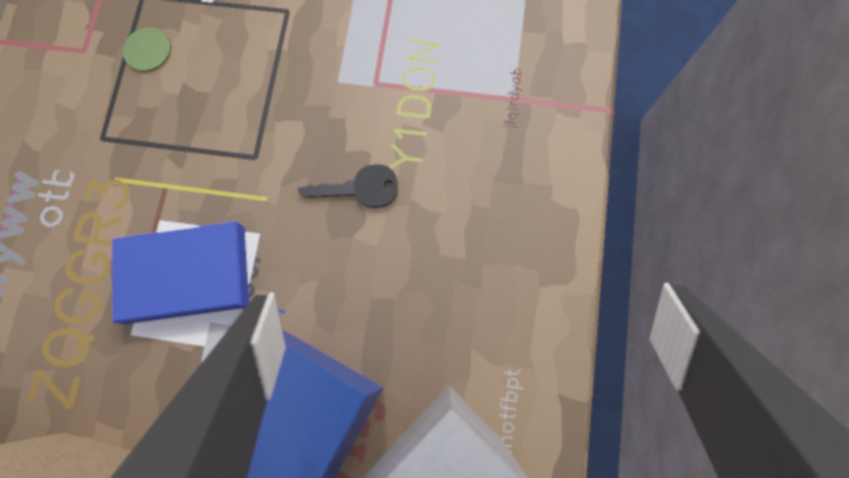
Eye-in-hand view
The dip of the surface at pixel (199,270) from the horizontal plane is 0 deg.
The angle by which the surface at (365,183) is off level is 0 deg.
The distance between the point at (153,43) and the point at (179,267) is 11.2 centimeters.
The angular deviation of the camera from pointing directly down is 13 deg.
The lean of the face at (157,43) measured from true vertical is 90 deg.
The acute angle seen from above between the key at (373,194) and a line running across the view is 2 deg.
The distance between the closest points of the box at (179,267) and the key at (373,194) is 2.7 centimeters.
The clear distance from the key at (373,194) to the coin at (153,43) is 9.1 centimeters.
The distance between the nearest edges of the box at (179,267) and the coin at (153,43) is 8.1 centimeters.
